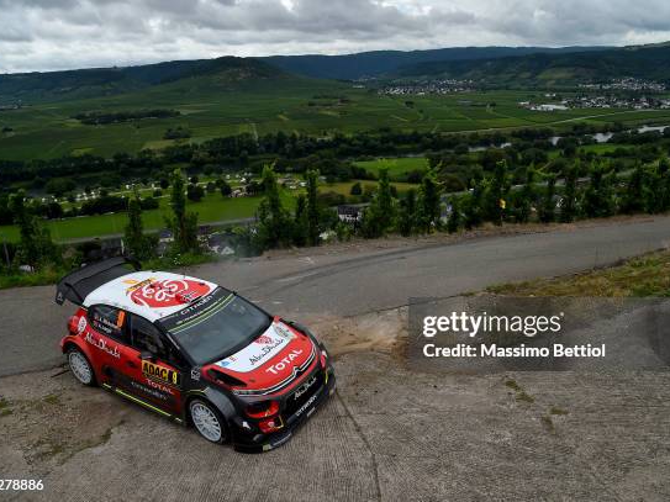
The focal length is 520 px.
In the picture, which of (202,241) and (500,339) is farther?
(202,241)

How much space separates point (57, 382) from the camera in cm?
897

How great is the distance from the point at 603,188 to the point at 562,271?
927cm

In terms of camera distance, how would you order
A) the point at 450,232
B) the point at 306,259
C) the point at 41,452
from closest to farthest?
1. the point at 41,452
2. the point at 306,259
3. the point at 450,232

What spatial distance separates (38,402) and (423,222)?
1387 cm

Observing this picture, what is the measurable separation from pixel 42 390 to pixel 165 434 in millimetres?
2918

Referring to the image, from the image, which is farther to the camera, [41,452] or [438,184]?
[438,184]

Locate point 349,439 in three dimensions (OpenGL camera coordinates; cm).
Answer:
(19, -247, -685)

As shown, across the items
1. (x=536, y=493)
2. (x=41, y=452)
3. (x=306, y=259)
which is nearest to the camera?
(x=536, y=493)

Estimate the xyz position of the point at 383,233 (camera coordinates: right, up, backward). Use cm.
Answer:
(180, 64, -1950)

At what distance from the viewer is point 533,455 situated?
629cm

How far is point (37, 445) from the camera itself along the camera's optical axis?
7.29 meters

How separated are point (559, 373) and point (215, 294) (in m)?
5.61

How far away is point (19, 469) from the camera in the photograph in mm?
6845

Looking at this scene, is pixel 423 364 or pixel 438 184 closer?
pixel 423 364

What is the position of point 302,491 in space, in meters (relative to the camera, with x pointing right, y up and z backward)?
(-0.37, -2.77, -6.02)

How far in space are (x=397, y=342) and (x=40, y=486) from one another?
19.3 feet

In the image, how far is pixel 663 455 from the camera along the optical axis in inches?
243

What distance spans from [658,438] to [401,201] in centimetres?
1463

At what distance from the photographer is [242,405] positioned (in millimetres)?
6708

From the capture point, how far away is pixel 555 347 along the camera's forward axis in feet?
29.1

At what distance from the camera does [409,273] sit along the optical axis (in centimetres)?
1357

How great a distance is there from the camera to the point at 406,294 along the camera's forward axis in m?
12.0
